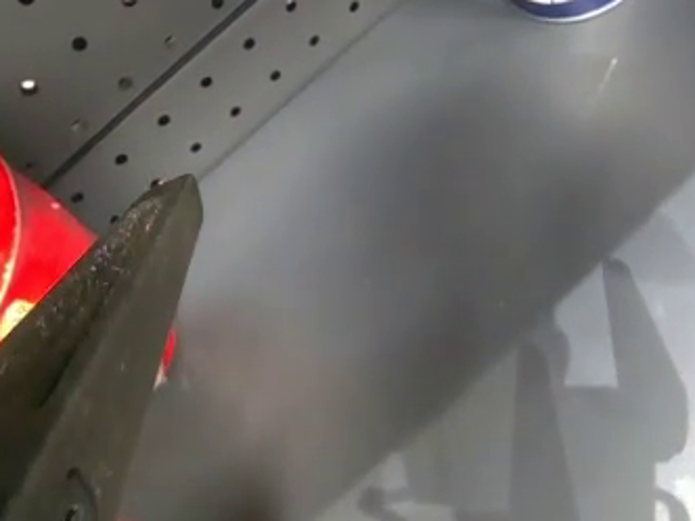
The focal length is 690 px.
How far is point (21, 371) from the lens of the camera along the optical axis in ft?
0.284

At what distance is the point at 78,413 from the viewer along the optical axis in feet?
0.277

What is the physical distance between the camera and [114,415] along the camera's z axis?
0.094m

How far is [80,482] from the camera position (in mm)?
85

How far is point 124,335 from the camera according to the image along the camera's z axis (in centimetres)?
9.9

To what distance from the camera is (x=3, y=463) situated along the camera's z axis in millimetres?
75

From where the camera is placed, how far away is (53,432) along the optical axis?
7.9 cm

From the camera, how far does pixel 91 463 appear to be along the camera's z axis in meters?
0.088

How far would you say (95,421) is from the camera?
3.50 inches
